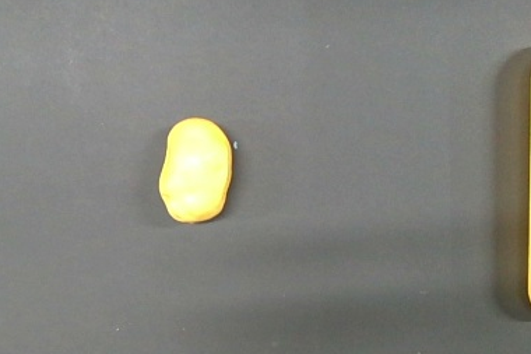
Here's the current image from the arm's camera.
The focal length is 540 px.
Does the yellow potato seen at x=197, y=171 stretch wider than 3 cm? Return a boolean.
true
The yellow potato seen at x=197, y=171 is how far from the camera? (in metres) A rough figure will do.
0.46
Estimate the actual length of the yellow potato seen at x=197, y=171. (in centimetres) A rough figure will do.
9
